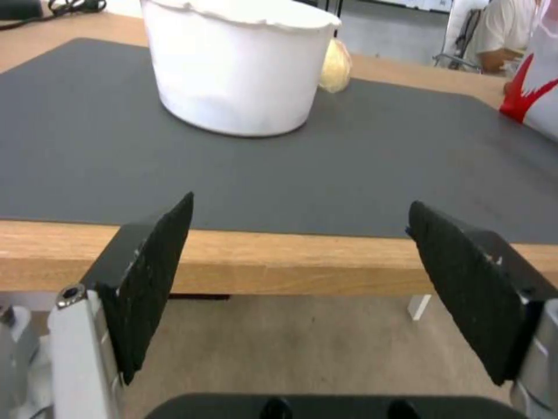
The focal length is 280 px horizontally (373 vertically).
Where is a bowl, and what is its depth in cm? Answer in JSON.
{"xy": [238, 63], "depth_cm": 26.3}
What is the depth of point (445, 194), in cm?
29.6
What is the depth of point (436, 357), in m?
1.133
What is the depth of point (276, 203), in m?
0.239
